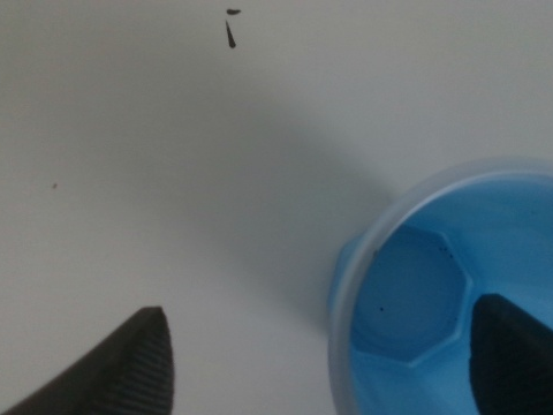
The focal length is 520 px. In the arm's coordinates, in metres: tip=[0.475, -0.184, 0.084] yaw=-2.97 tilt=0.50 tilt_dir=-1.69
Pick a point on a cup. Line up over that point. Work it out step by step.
Cup: at (399, 287)
Where the gripper would land: (298, 311)
Offset right in the picture ~ 0.036 m
Offset up in the picture ~ 0.006 m
Picture right, in the arm's axes = (cos(yaw), sin(yaw)) = (cos(-2.97), sin(-2.97)) = (-0.985, -0.171)
Picture up, in the arm's axes = (-sin(yaw), cos(yaw)) = (0.171, -0.985)
Move = offset right * picture right + offset up * picture up = 0.036 * (-0.985, -0.171) + 0.006 * (0.171, -0.985) = (-0.034, -0.012) m
Target = tip + move = (0.475, -0.184) + (-0.034, -0.012) = (0.441, -0.196) m
Distance to move = sqrt((-0.034)**2 + (-0.012)**2) = 0.036 m
Lined up to begin with (within 0.02 m)? 0.036 >= 0.02, so no
